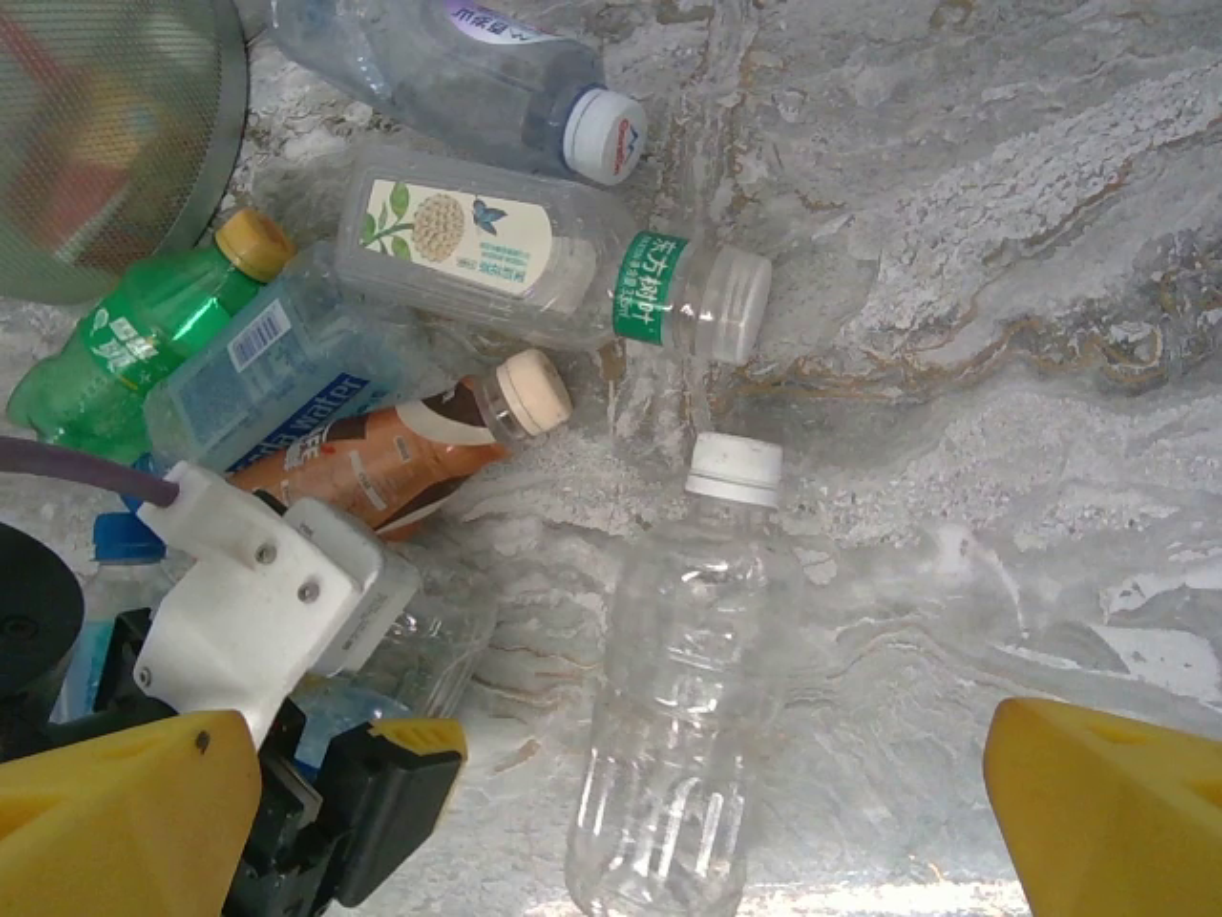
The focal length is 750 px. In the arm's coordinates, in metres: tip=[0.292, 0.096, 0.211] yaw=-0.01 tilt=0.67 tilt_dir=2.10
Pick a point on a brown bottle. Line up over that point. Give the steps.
Brown bottle: pixel (388, 467)
Going straight down, the gripper lands at: (819, 613)
Error right in the image ≈ -0.153 m
Error up in the image ≈ 0.057 m
Image right, in the arm's axes = (cos(yaw), sin(yaw)) = (cos(-0.01), sin(-0.01)) = (1.000, -0.010)
Image up, in the arm's axes = (-sin(yaw), cos(yaw)) = (0.010, 1.000)
Move = error right · image right + error up · image up = -0.153 · (1.000, -0.010) + 0.057 · (0.010, 1.000) = (-0.152, 0.059) m
Goal = tip + move = (0.292, 0.096) + (-0.152, 0.059) = (0.140, 0.155) m
Distance to move = √((-0.152)² + 0.059²) = 0.163 m
Already lined up (within 0.02 m)? 0.163 ≥ 0.02, so no
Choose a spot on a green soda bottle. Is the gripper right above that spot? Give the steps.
Green soda bottle: pixel (79, 400)
Going straight down, the gripper lands at: (819, 613)
Error right in the image ≈ -0.324 m
Error up in the image ≈ 0.099 m
Image right, in the arm's axes = (cos(yaw), sin(yaw)) = (cos(-0.01), sin(-0.01)) = (1.000, -0.010)
Image up, in the arm's axes = (-sin(yaw), cos(yaw)) = (0.010, 1.000)
Move = error right · image right + error up · image up = -0.324 · (1.000, -0.010) + 0.099 · (0.010, 1.000) = (-0.323, 0.102) m
Goal = tip + move = (0.292, 0.096) + (-0.323, 0.102) = (-0.031, 0.198) m
Distance to move = √((-0.323)² + 0.102²) = 0.339 m
Lined up (within 0.02 m)? 0.339 ≥ 0.02, so no
